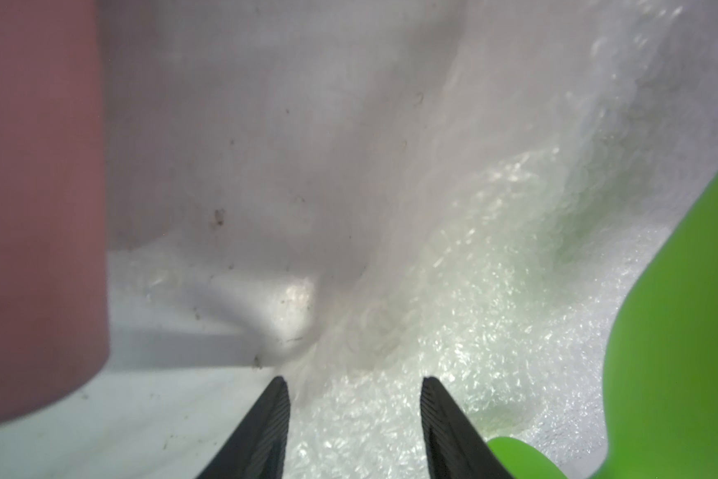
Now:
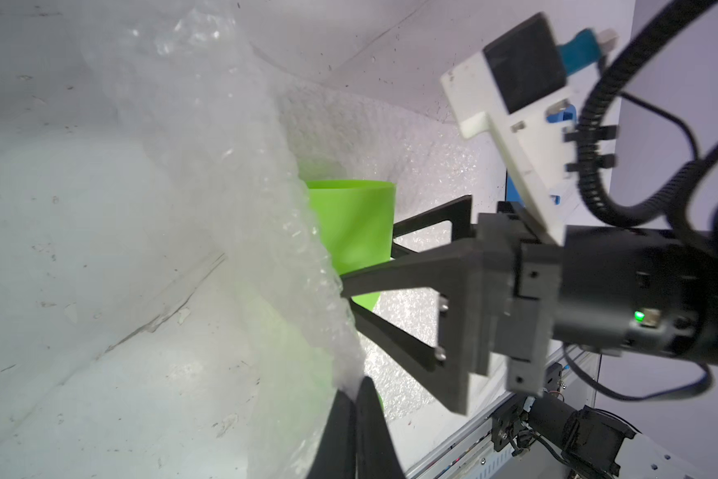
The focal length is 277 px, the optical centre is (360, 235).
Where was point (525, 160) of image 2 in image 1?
moved
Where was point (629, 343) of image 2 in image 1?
moved
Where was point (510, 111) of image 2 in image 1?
moved
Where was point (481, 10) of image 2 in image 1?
out of view
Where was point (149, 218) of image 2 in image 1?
[513, 204]
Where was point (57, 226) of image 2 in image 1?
[437, 173]
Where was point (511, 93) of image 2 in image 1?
moved
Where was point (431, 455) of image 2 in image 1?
out of view
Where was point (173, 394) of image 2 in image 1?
[395, 422]
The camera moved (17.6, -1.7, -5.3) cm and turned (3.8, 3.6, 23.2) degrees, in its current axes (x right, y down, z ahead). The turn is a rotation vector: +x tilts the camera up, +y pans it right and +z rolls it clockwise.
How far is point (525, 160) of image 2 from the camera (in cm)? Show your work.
Match in image 1: it moved, so can't triangulate
Depth by eye ≈ 12.5 cm
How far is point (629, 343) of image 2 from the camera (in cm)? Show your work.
Match in image 1: it moved, so can't triangulate
Depth by eye ≈ 12.6 cm
